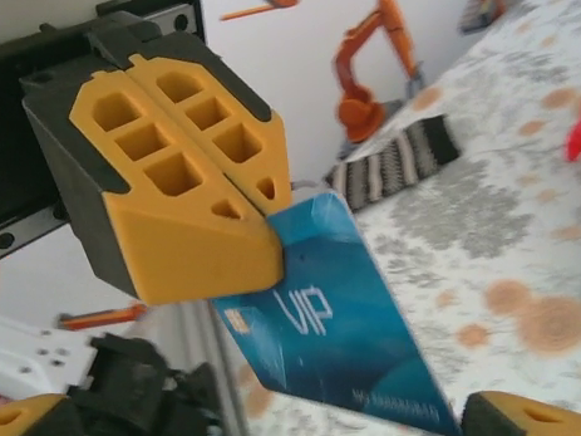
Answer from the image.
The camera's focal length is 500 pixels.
the credit card at <344, 339> z distance from camera ... 110 millimeters
the spot at <177, 407> vs the spot at <88, 199> closest ... The spot at <88, 199>
measured distance the credit card at <344, 339> to the spot at <54, 192> ... 104 millimeters
